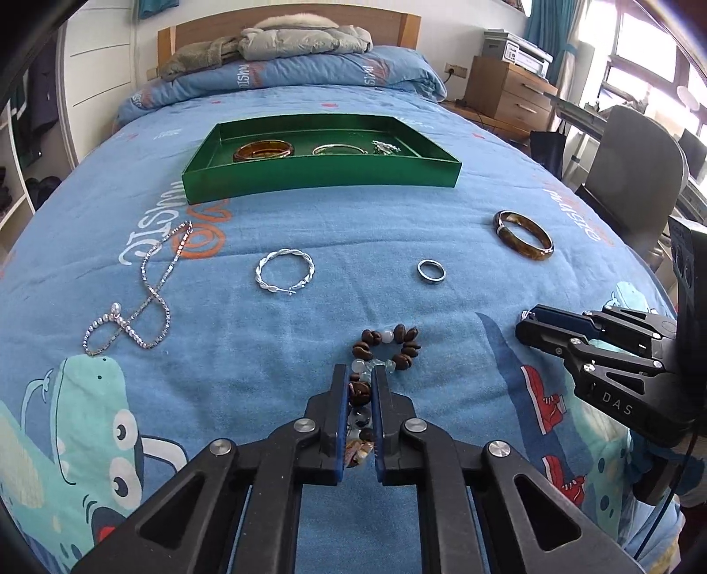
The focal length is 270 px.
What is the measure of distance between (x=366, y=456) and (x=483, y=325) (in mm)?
111

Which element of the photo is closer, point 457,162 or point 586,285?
point 586,285

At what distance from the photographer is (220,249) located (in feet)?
0.605

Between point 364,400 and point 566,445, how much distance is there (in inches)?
5.59

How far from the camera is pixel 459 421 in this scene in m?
0.127

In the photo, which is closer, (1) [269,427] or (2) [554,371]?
(1) [269,427]

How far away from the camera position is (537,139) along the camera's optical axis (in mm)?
1210

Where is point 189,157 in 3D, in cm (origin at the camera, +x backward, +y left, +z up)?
(-30.2, 24.9, 21.1)

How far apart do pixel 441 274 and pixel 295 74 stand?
1.160 m

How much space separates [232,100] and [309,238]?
83.1cm

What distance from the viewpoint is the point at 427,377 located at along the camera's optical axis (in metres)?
0.142

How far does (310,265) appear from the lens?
18.2cm

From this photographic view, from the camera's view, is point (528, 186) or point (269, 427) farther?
point (528, 186)

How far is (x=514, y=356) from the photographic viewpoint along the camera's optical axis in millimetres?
154

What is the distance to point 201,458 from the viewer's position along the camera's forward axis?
0.056 m

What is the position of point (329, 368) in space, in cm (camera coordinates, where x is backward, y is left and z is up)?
(-14.1, 1.6, -3.6)

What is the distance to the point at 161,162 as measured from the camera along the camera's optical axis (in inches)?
11.79
